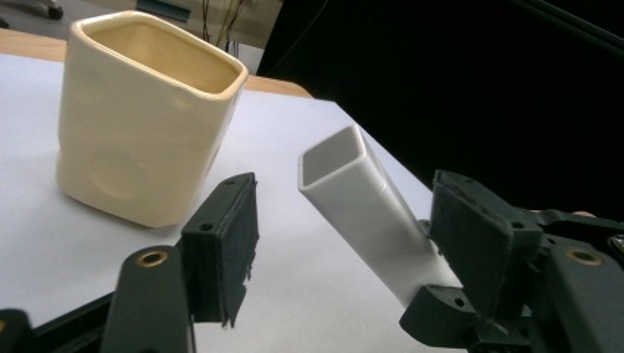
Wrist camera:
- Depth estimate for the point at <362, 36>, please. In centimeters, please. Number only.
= 141.1
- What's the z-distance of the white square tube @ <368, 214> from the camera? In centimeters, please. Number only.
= 8.9
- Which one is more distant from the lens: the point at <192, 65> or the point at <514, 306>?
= point at <192, 65>
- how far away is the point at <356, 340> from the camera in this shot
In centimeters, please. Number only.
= 22.9
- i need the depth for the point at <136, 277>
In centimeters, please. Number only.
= 6.4
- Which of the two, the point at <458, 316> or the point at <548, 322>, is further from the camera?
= point at <458, 316>
